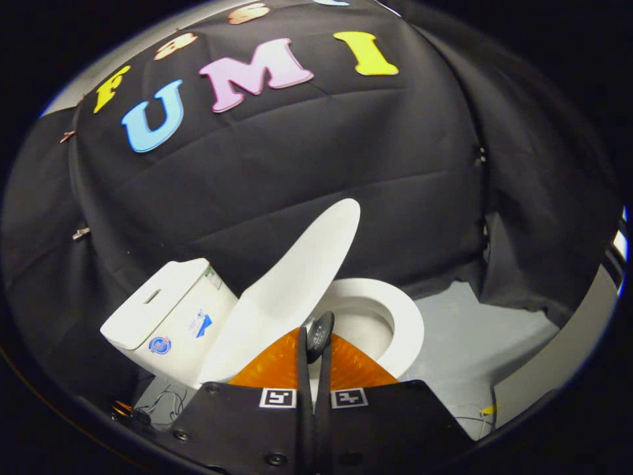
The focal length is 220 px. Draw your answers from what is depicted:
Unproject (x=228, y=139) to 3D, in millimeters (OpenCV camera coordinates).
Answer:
(-285, -371, 597)

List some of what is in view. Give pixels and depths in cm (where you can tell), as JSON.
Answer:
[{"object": "smooth white plastic toilet lid", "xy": [291, 284]}, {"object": "glossy white oval toilet seat", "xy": [405, 322]}, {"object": "boxy white ceramic tank", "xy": [169, 313], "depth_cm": 35.7}]

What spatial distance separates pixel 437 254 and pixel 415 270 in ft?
0.406

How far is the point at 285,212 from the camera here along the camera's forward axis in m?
0.729

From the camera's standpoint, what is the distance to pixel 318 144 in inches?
24.32

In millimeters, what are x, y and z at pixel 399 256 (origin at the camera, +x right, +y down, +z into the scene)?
(329, 83, 812)

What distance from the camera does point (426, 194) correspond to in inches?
27.14

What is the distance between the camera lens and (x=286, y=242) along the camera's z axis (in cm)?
78.7

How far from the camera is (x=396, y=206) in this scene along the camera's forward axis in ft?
2.344

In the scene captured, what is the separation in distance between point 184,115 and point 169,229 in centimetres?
52.7

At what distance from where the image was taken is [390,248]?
793 mm

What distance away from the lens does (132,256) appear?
809 millimetres

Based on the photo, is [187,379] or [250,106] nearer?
[187,379]

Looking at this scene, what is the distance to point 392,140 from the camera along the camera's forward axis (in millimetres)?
605

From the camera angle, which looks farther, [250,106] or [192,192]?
[192,192]

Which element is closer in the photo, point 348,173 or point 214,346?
point 214,346

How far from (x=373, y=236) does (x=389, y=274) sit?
22.3cm

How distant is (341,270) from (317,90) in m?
0.756
